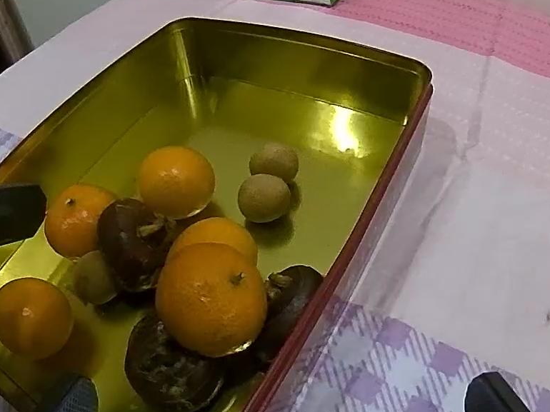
<question>What's the spatial distance between the orange fruit at pixel (211, 300) and the dark brown round fruit at pixel (290, 288)?
Options: 0.061 meters | 0.036 meters</question>
<answer>0.036 meters</answer>
<question>I need the width of the orange fruit at pixel (211, 300).
Options: 0.091 meters | 0.034 meters | 0.056 meters | 0.149 meters</question>
<answer>0.034 meters</answer>
<question>which is nearer, the dark brown round fruit at pixel (290, 288) or the orange fruit at pixel (211, 300)
Options: the dark brown round fruit | the orange fruit</question>
<answer>the orange fruit</answer>
